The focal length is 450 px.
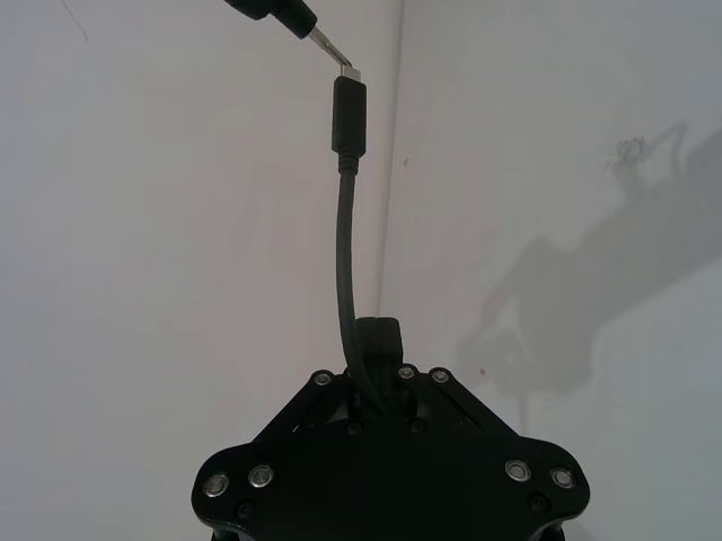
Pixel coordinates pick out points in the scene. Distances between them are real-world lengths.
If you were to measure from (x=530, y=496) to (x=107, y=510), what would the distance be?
39.8cm

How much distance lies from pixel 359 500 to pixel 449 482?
0.020 m

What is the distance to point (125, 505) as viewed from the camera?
0.376m

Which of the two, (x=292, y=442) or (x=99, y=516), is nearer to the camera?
(x=292, y=442)

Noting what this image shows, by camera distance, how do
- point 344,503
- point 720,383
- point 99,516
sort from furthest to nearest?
point 99,516 → point 720,383 → point 344,503

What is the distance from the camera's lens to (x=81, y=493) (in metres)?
0.363

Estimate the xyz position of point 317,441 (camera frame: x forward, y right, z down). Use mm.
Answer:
(106, -10, 40)

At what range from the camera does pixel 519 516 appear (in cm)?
9.1

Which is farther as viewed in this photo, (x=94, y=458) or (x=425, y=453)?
(x=94, y=458)

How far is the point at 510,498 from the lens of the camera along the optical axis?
9.4 cm

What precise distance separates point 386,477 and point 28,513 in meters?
0.389

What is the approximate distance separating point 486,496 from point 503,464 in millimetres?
10

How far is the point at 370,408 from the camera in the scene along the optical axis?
139 millimetres

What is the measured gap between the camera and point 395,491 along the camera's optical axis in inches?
3.72

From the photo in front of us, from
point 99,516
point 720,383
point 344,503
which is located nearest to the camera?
point 344,503

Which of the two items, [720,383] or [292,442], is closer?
[292,442]

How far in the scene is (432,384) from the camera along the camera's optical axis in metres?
0.142

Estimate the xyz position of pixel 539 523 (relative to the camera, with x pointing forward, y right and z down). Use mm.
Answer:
(91, 37, 52)

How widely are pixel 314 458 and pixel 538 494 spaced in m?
0.051

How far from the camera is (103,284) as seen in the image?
40.9 cm

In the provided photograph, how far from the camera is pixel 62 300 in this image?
39.4 cm

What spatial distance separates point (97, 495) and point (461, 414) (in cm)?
37.3

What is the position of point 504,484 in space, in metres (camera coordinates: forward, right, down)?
(0.097, 0.032, 0.047)
